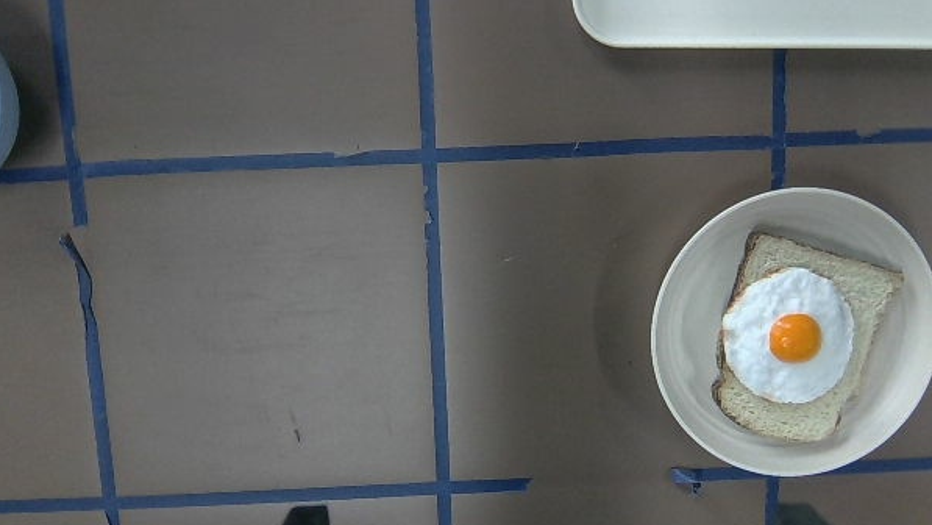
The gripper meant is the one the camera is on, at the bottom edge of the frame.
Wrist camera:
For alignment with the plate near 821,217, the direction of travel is right.
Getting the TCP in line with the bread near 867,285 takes 25 cm to the right and 1 cm up.
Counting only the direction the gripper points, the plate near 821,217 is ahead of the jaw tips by 34 cm.
